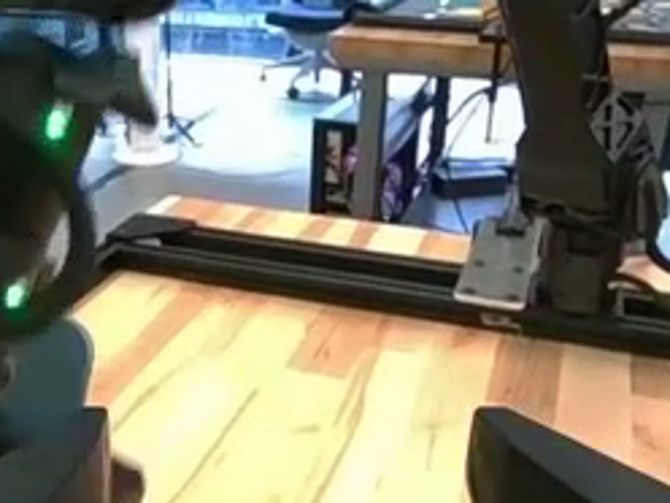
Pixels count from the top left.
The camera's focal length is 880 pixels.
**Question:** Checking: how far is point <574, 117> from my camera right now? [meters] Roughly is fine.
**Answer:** Somewhere near 0.56 meters.

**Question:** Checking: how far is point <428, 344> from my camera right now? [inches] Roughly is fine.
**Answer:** It's 25 inches away.

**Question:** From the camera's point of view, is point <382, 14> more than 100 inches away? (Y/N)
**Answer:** N.

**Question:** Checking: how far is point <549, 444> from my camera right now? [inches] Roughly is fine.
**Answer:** It's 4 inches away.

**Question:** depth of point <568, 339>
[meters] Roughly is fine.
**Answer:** About 0.65 meters from the camera.

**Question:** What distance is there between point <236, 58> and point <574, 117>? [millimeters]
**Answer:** 4315 millimeters or so.

